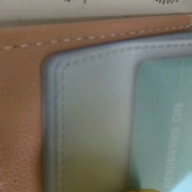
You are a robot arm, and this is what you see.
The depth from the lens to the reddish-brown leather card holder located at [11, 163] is 71 millimetres.
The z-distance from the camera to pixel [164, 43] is 81 millimetres.
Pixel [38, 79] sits 67 millimetres from the camera.
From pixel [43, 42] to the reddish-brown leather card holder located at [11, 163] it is 25 millimetres.
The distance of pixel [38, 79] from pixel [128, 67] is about 21 millimetres.
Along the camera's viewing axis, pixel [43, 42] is 66 millimetres out.
